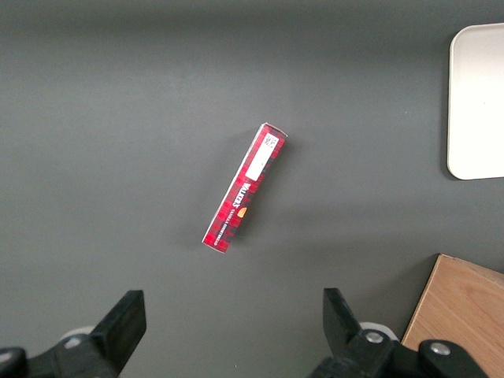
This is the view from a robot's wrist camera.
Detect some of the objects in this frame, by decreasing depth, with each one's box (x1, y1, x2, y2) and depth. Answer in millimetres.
white plastic tray: [447, 24, 504, 180], 559 mm
wooden block: [402, 254, 504, 378], 506 mm
red plaid box: [202, 124, 287, 253], 461 mm

